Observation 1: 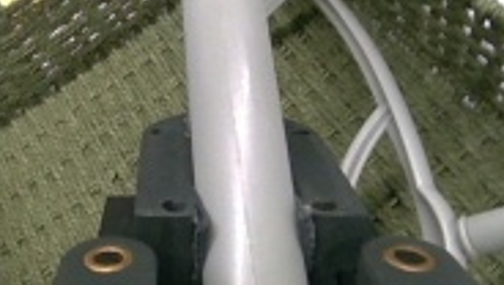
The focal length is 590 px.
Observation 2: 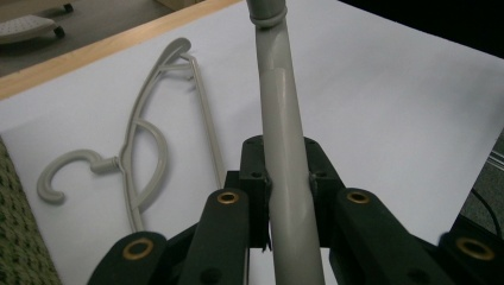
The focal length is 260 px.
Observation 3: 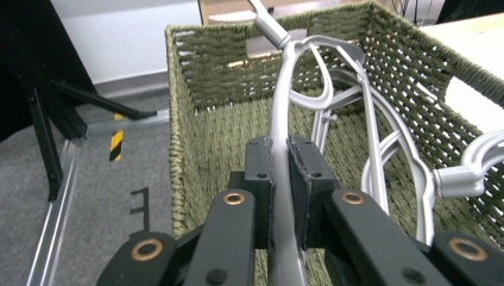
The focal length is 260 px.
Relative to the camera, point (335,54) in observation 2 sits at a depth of 422 millimeters.
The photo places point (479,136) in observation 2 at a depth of 314 millimeters.
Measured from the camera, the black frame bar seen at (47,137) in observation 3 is 985 millimeters away.
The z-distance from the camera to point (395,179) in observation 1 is 281 millimeters.
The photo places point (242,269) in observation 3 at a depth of 49 millimeters.
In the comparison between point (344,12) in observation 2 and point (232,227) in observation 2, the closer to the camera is point (232,227) in observation 2.
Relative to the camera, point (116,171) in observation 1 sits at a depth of 311 millimeters.
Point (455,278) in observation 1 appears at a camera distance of 74 millimeters.
